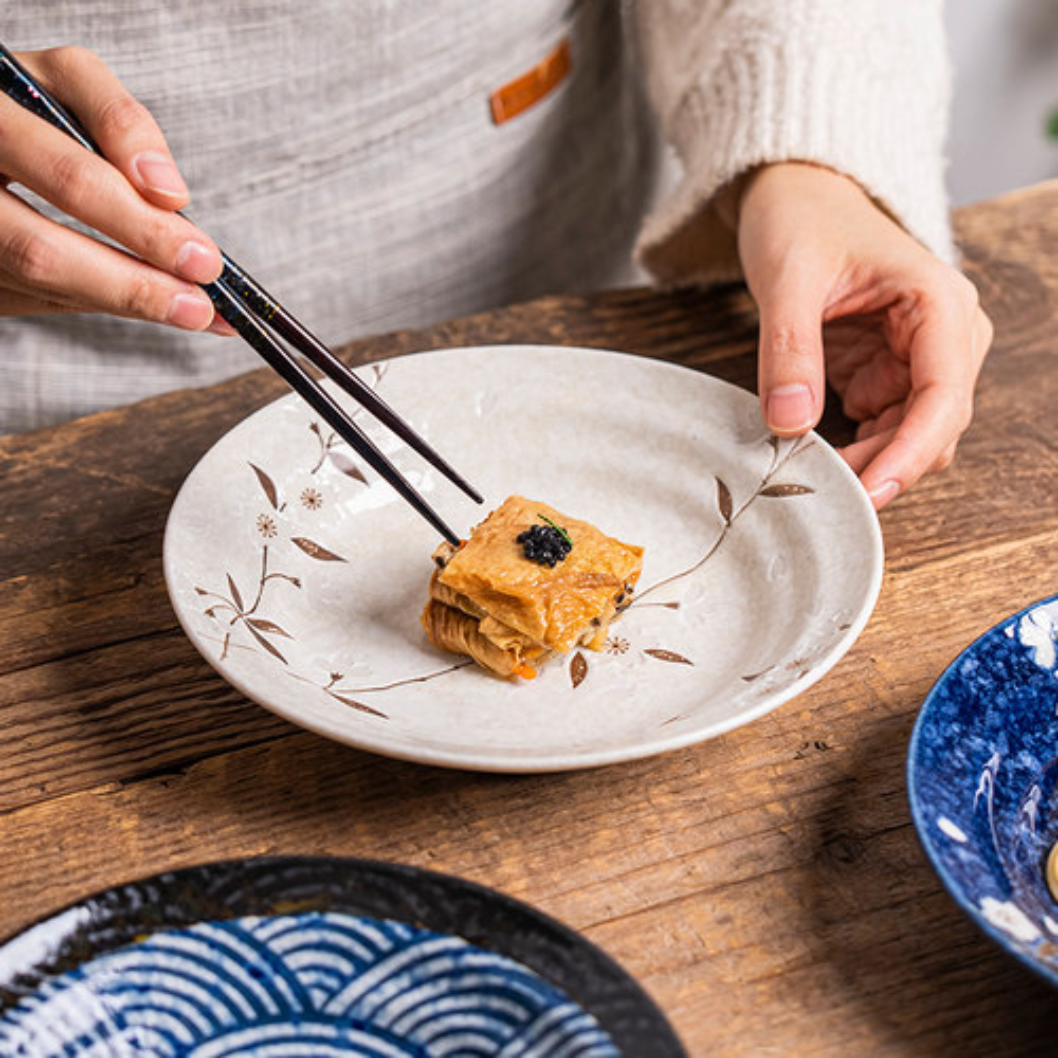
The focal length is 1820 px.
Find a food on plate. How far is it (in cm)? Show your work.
Pixel: (527, 589)
Edge pixels: (424, 618), (642, 555)
Apparent size = √((642 − 424)² + (618 − 555)²) = 227 px
Physical size ≈ 6.2 cm
Depth = focal length × physical size ÷ apparent size = 1820 × 6.2 ÷ 227 = 49.7 cm
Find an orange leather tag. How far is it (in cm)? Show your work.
Pixel: (530, 85)
Edge pixels: (494, 115), (568, 53)
Apparent size = √((568 − 494)² + (115 − 53)²) = 97 px
Physical size ≈ 3.8 cm
Depth = focal length × physical size ÷ apparent size = 1820 × 3.8 ÷ 97 = 71.3 cm
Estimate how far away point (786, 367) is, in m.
0.543
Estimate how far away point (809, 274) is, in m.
0.567
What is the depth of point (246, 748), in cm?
48.0
